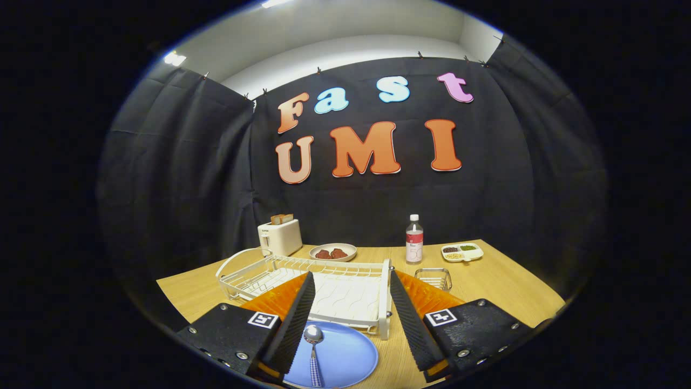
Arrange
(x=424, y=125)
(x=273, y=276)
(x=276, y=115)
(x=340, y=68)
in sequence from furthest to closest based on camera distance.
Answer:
(x=276, y=115)
(x=340, y=68)
(x=424, y=125)
(x=273, y=276)

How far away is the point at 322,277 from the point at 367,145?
675 mm

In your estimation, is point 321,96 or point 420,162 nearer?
point 420,162

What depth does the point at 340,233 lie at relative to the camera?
872 millimetres

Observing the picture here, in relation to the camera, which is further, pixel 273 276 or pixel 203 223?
pixel 203 223

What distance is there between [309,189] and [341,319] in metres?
0.786

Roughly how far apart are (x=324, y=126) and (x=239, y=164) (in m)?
0.620

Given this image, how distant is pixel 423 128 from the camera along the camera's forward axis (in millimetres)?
716

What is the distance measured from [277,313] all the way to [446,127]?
91.1 cm

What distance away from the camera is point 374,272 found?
18.83 inches

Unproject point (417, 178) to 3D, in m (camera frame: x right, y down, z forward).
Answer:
(0.291, -0.117, 0.746)

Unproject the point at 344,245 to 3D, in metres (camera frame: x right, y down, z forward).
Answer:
(-0.029, 0.212, 0.721)

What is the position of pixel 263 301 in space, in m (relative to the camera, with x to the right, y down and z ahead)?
(-0.054, 0.071, 0.083)

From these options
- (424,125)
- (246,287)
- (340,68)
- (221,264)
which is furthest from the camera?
(340,68)

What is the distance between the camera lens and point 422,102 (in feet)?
2.297

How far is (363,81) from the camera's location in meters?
0.782

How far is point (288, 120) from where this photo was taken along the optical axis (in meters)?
0.944

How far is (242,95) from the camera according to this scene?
90.5 centimetres

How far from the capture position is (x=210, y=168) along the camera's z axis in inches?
30.24

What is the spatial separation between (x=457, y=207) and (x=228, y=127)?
142.7 cm

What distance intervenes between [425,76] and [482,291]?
43.64 inches

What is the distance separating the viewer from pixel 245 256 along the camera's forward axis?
0.672 meters

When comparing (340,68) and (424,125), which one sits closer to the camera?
(424,125)
